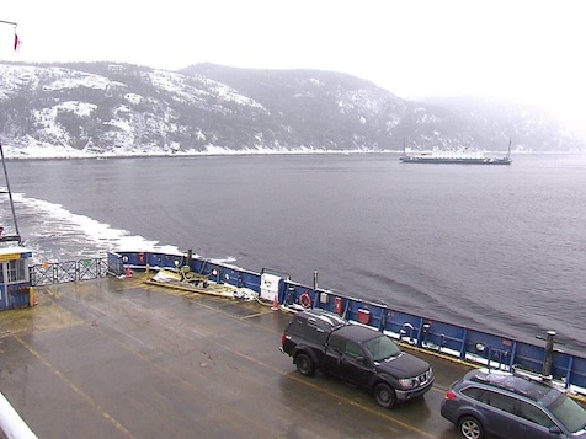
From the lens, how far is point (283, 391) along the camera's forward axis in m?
16.0

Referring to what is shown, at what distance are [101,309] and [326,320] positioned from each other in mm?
11028

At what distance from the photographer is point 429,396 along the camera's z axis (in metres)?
16.0

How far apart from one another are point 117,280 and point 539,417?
21099 millimetres

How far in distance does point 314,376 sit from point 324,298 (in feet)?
20.1

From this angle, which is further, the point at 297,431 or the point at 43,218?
the point at 43,218

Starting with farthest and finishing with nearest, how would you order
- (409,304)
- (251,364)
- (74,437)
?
(409,304) → (251,364) → (74,437)

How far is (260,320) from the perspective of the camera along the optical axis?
2220 cm

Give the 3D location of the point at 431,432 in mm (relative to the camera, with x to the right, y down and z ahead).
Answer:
(3657, 5638, 14021)

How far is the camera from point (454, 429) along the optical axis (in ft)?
46.4

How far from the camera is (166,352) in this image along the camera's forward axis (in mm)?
18552

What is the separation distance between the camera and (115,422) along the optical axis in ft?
45.5

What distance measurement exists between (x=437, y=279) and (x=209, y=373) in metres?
31.2

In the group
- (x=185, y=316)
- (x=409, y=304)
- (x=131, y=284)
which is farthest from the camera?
(x=409, y=304)

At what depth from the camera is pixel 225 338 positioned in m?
20.0

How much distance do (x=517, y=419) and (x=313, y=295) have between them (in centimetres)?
1140

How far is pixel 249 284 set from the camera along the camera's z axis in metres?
26.2

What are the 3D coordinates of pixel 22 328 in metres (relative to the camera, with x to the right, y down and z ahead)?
(-10.63, 4.31, 20.33)

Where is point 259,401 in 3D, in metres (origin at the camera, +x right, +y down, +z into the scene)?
(-1.00, 5.33, 15.34)

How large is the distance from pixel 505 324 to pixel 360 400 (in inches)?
906

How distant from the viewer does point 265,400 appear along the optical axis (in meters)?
15.4

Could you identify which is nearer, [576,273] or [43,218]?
[576,273]

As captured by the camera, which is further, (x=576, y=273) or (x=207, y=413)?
(x=576, y=273)
